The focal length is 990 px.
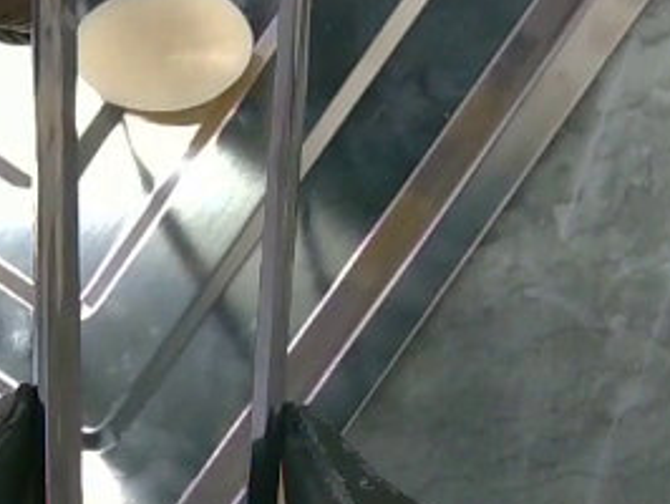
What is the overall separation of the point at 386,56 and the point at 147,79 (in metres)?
0.058

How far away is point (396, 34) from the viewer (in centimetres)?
24.0

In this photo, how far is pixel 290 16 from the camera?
236 mm

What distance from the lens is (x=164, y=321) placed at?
23.5cm

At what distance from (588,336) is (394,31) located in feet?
0.283

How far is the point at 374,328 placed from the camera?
0.765 ft

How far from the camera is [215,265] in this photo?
0.236m

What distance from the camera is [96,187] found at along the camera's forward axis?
0.233m

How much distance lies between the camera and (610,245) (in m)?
0.247

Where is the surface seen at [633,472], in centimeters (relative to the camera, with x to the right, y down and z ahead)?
(7.1, 5.4, 24.8)

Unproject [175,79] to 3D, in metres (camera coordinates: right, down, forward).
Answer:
(-0.036, -0.038, 0.217)

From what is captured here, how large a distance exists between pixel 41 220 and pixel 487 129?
107 mm

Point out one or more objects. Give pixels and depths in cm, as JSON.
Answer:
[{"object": "cream oval chocolate", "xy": [164, 46], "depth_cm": 21.5}]

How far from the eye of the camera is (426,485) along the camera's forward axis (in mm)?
243

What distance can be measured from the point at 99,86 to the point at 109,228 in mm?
35
